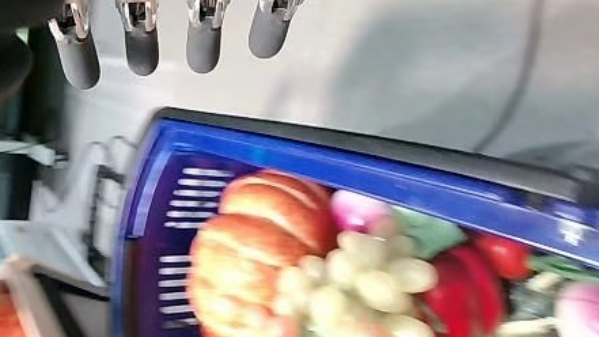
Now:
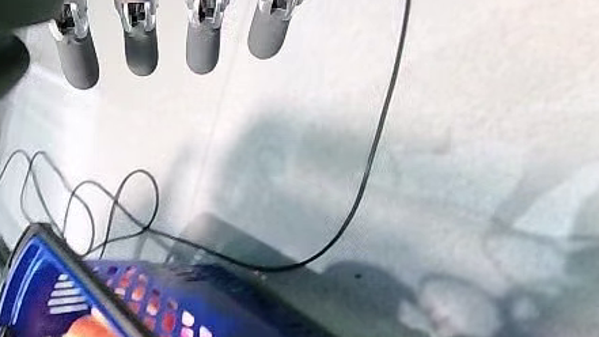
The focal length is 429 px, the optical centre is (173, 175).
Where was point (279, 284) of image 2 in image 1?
hidden
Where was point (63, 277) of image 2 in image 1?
[184, 187]
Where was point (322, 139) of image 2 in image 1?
[464, 15]
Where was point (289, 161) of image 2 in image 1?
[423, 52]
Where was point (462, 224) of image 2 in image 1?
out of view
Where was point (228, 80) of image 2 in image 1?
out of view
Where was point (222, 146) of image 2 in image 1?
[330, 64]
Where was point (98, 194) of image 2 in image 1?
hidden
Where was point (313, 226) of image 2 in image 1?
[466, 115]
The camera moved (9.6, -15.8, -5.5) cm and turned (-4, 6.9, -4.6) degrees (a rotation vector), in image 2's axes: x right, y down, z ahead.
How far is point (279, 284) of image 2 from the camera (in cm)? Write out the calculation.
Same point in image 1: hidden, so can't triangulate
Estimated depth ≈ 64.7 cm
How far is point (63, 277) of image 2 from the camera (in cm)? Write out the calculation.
Same point in image 1: (184, 187)
Lens distortion: small
Corrected for the turn = (184, 187) rotated by (4, -6.9, 4.6) degrees = (132, 156)
Parallax in y = 156 - 277 = -121 px
Pixels from centre = 156 - 175 = -19 px
Depth = (focal length * move down - pixels from centre * move ahead) / parallax = (429 * (-15.8) - (-19) * (-5.5)) / (-121) = (-6778.2 - 104.5) / (-121) = -6882.7 / (-121) = 56.9 cm
